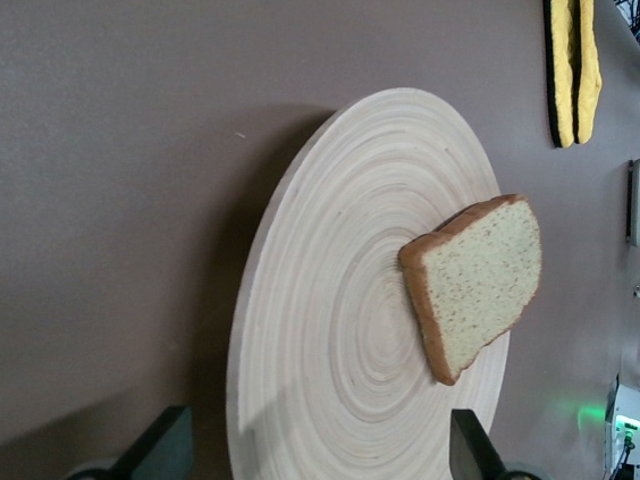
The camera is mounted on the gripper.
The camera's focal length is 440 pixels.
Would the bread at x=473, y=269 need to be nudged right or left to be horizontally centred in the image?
left
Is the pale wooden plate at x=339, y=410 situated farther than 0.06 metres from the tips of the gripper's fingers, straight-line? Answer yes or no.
yes
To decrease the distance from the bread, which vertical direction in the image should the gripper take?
up
